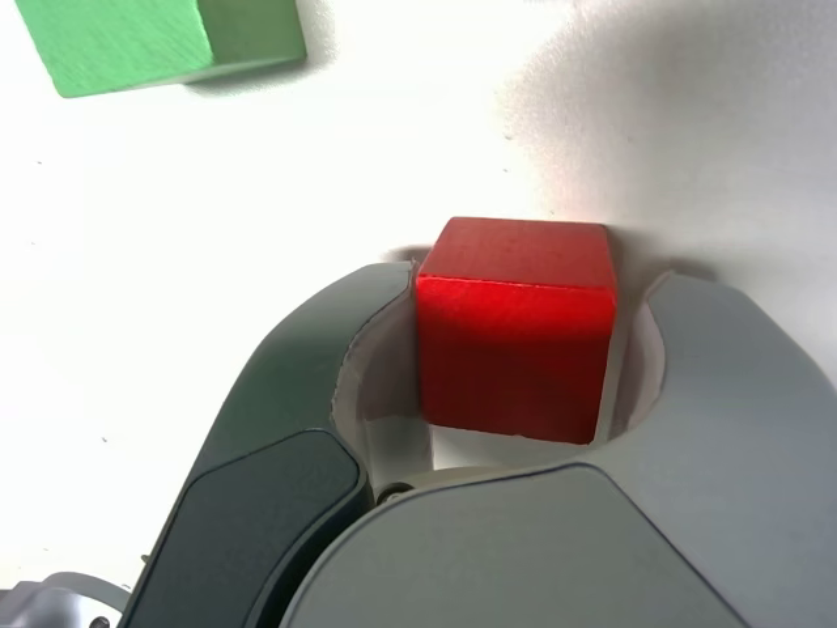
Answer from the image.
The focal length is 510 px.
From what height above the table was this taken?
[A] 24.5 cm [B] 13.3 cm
[B] 13.3 cm

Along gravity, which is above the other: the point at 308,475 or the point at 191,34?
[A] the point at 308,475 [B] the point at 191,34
[A] the point at 308,475

